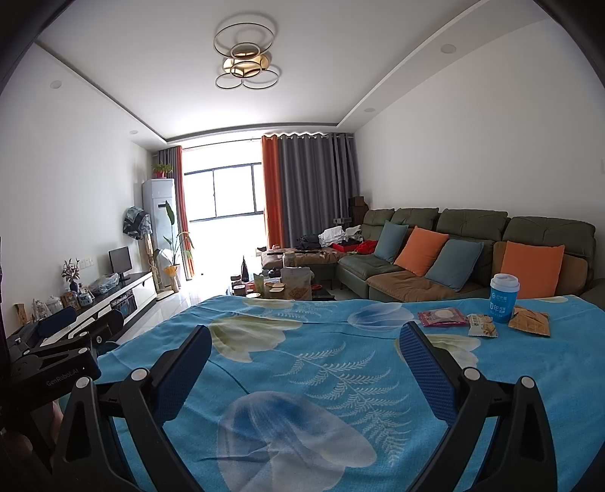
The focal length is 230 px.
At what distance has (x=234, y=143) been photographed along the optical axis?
3.600m

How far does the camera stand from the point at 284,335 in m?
0.358

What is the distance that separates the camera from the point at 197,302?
103.76 inches

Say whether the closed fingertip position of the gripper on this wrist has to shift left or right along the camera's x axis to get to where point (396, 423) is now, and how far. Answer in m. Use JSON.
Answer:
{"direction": "right", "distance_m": 0.085}

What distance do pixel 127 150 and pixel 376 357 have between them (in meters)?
3.783

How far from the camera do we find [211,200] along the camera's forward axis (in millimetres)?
3810

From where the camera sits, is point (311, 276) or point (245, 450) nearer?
point (245, 450)

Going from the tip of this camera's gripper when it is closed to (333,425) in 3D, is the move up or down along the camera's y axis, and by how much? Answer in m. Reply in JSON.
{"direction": "down", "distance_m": 0.116}

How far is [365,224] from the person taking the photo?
3099 millimetres

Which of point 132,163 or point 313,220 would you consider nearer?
point 132,163

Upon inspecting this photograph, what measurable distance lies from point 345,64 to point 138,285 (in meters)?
3.263

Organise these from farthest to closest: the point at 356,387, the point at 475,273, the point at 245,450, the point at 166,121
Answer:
1. the point at 166,121
2. the point at 475,273
3. the point at 356,387
4. the point at 245,450

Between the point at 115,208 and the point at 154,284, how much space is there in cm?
117.9

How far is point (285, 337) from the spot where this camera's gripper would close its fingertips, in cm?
23.9

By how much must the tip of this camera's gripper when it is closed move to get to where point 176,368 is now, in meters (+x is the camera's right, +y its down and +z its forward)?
(-0.050, 0.004, -0.057)

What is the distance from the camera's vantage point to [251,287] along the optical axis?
4.461 ft

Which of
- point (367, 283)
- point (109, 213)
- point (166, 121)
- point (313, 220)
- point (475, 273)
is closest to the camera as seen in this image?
point (475, 273)

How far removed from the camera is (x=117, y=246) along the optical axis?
2.221m

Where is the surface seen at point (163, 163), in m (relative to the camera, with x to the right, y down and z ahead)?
(-2.425, -1.696, 3.188)

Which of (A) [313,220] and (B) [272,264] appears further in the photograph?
(A) [313,220]

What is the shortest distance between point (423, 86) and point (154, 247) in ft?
13.245

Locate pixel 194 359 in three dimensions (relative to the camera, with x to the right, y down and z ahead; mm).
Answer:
(-49, 43, 89)

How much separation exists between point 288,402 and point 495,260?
1.518m

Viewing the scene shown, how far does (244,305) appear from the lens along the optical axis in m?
0.491

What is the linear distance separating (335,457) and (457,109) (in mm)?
2400

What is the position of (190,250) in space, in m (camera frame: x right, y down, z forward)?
(-1.860, -0.196, 3.483)

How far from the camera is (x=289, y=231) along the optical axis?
3843mm
